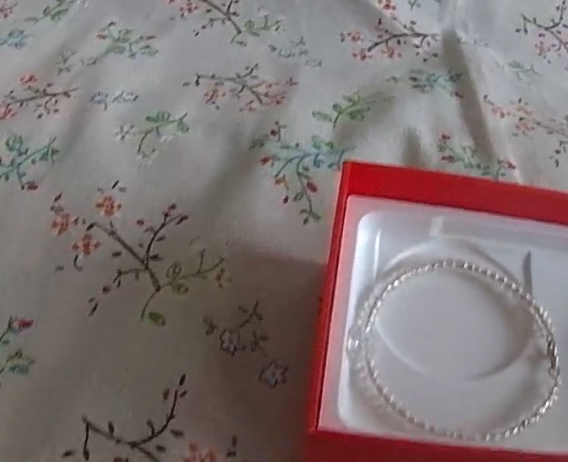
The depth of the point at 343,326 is 0.178 m.
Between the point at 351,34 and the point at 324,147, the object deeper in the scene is the point at 351,34.
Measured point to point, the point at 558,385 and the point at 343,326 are 0.068 m apart.
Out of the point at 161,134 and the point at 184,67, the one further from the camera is the point at 184,67.
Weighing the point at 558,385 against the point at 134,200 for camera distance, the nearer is the point at 558,385.
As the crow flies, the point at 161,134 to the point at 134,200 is 0.042 m.
